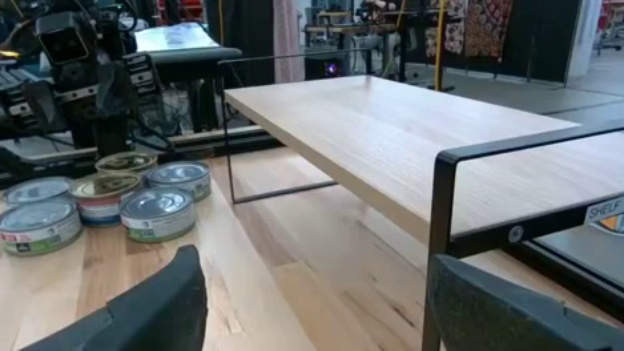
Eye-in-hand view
Depth comparison of the point at column 212, row 335 and the point at column 312, row 5: the farther is the point at column 312, row 5.
Depth comparison of the point at column 419, row 206 and the point at column 472, row 104: the farther is the point at column 472, row 104.
Depth comparison of the point at column 317, row 117 and the point at column 472, row 297: the farther is the point at column 317, row 117.
Taking depth into account, the point at column 317, row 117 and the point at column 472, row 104 are 14.4 centimeters apart.
Measured from the camera, the point at column 377, row 315 is 35.0 centimeters away.
The vector from the point at column 212, row 335 to the point at column 312, row 5 has a length of 401.4 centimeters.
